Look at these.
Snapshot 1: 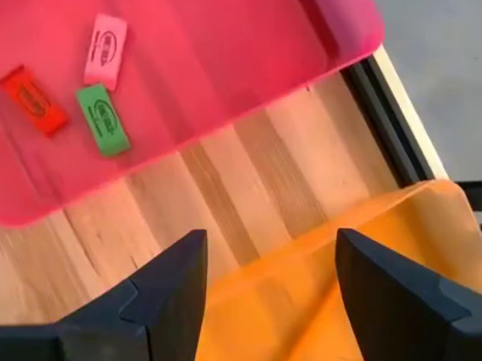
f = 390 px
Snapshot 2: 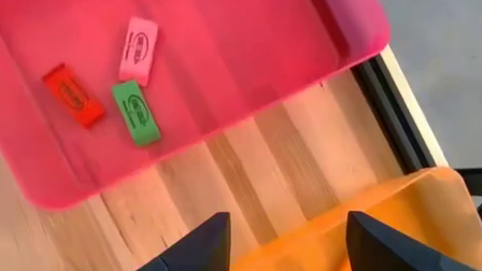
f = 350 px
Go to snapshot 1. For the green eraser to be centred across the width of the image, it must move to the right.
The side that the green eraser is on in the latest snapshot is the left.
